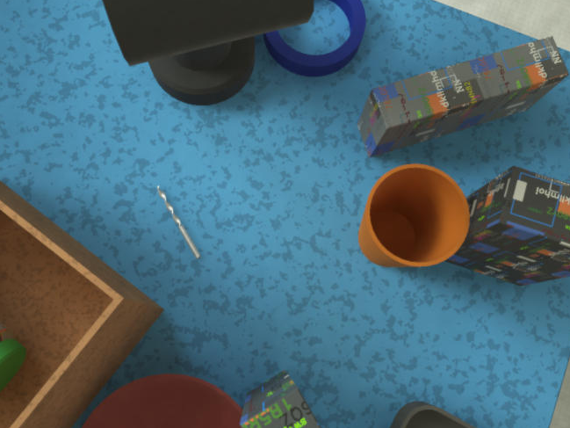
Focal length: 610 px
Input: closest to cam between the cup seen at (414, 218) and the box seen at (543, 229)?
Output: box
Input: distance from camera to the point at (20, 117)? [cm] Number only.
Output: 58.5
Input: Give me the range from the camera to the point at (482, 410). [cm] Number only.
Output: 55.0
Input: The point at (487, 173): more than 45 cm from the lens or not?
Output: yes
